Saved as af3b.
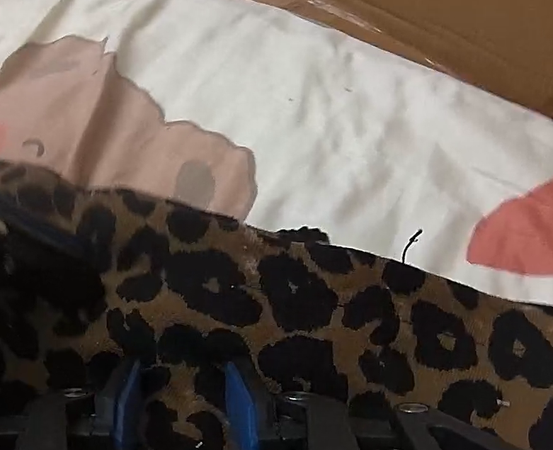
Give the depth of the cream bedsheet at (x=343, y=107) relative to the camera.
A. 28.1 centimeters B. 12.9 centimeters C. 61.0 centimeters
A.
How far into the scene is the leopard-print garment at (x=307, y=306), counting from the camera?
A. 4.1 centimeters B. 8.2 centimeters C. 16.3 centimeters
C.
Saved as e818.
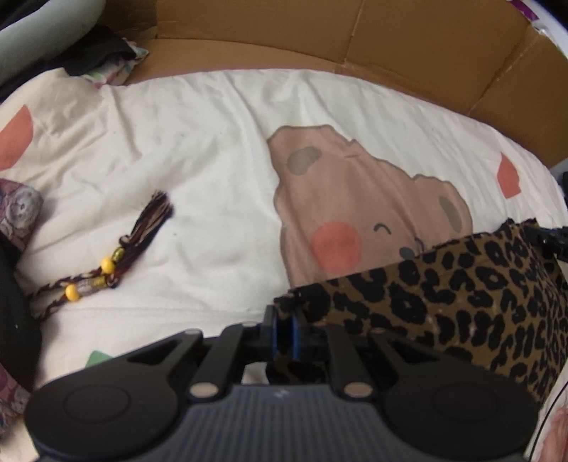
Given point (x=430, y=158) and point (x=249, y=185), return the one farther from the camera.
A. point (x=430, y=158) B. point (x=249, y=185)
A.
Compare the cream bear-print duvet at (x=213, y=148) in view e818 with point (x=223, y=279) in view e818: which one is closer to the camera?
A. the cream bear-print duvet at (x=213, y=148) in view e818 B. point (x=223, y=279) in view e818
B.
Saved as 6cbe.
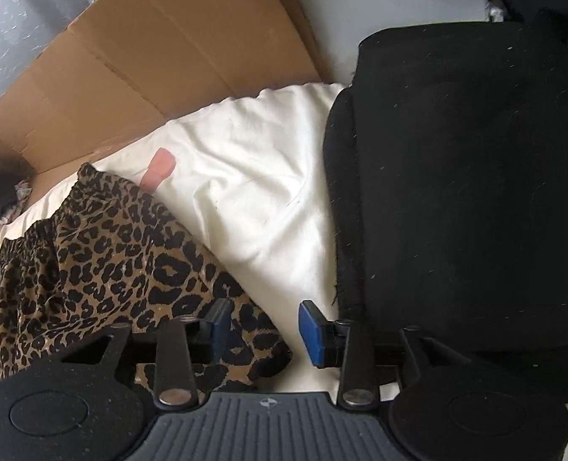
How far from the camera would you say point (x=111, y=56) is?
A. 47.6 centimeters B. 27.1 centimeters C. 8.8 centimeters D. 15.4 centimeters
B.
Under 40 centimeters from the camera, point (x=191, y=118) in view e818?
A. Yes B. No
A.
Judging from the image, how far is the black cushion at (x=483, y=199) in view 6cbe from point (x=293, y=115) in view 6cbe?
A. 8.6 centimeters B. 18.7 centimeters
B.
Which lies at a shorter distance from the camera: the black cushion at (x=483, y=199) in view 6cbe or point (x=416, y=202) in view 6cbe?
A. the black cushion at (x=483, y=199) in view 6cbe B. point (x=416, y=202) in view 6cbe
A.
